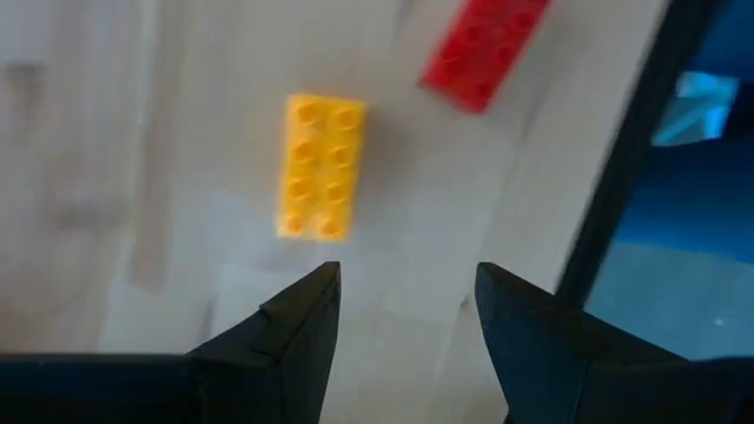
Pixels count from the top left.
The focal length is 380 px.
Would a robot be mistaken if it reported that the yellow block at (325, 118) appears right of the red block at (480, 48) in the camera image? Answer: yes
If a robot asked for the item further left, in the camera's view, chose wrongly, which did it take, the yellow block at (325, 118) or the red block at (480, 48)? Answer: the red block
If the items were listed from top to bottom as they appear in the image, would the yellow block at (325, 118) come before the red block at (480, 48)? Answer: no
